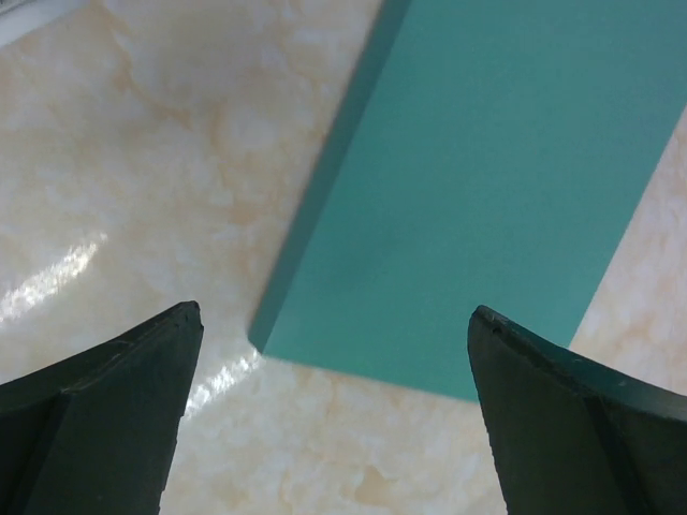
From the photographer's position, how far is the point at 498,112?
277 millimetres

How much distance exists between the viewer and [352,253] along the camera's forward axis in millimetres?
260

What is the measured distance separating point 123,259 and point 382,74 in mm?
161

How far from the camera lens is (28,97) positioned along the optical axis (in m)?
0.195

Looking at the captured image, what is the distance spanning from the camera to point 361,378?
0.293m

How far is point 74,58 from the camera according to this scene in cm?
19.8

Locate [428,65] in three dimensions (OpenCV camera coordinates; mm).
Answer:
(46, -103, 250)

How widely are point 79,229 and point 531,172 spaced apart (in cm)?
26.2

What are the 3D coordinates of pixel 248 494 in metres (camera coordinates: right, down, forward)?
(-0.059, 0.146, 0.283)

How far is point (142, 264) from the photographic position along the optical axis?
22.9 centimetres

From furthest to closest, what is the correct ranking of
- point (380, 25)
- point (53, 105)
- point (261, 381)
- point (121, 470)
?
point (261, 381), point (380, 25), point (53, 105), point (121, 470)

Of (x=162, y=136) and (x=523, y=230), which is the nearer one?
(x=162, y=136)

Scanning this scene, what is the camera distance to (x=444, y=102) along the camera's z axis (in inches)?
10.28

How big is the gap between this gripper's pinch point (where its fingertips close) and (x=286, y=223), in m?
0.112

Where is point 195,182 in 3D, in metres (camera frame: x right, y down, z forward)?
(-0.074, -0.037, 0.229)

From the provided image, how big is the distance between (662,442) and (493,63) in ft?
0.818

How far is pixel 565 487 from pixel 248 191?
193 millimetres

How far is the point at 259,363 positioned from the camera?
26.5cm

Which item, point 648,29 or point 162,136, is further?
point 648,29

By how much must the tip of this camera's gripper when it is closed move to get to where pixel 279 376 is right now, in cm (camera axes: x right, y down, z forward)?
(-3.3, 5.0, 12.2)

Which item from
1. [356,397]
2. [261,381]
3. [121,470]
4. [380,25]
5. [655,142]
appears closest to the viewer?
[121,470]

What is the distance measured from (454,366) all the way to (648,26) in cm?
25.7

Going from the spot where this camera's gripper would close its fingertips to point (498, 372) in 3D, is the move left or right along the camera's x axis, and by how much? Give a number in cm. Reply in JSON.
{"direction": "right", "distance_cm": 4.5}

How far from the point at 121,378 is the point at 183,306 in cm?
4.6

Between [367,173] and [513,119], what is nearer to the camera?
[367,173]

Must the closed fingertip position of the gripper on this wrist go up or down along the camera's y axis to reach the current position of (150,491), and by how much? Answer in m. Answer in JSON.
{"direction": "down", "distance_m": 0.037}

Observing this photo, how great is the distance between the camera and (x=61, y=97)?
19.9 centimetres
